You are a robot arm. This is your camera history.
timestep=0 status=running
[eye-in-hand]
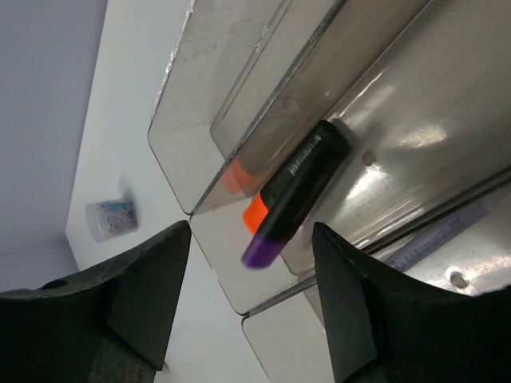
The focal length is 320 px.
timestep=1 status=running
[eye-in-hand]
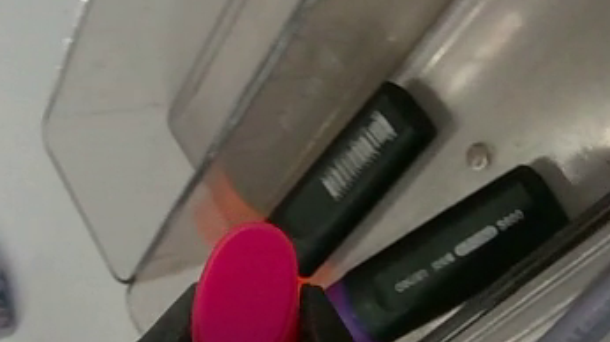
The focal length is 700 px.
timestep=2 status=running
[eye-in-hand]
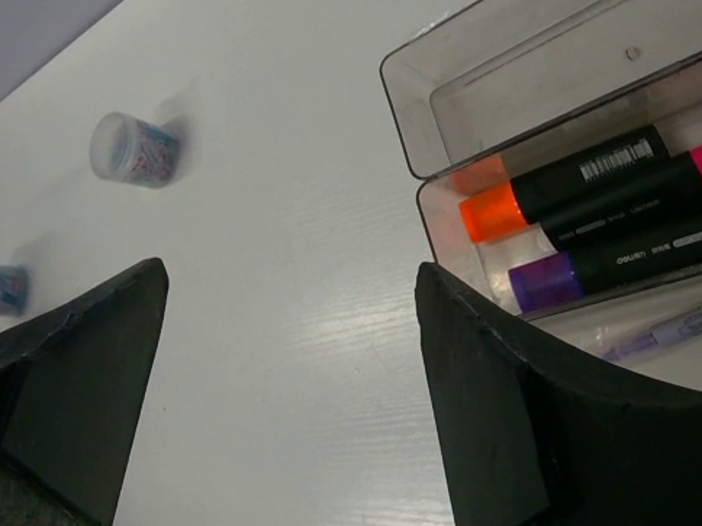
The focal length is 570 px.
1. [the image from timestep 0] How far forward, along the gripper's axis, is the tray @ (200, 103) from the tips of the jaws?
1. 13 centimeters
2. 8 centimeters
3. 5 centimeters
1. 13 centimeters
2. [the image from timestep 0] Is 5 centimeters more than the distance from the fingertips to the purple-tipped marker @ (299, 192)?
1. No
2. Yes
1. No
